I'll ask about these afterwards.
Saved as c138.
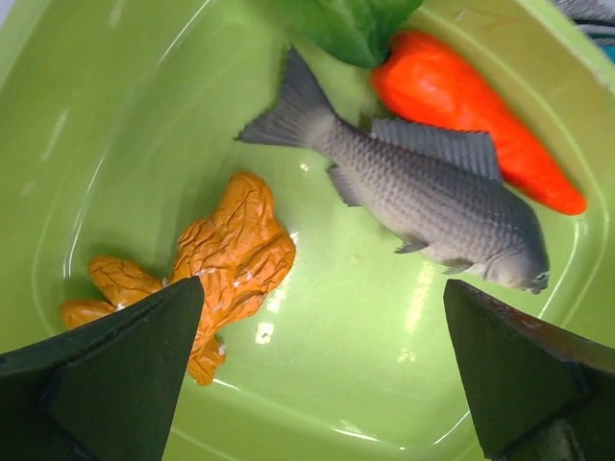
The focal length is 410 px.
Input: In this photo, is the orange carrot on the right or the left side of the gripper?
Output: Right.
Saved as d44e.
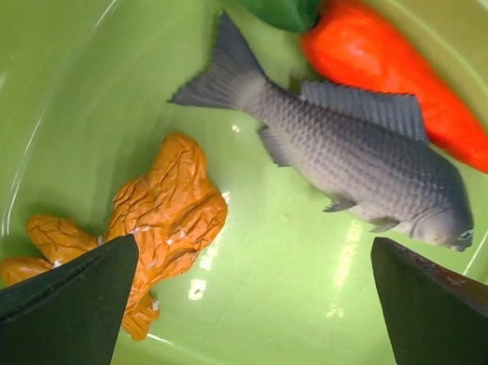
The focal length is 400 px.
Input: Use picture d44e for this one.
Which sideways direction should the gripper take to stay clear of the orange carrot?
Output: Left.
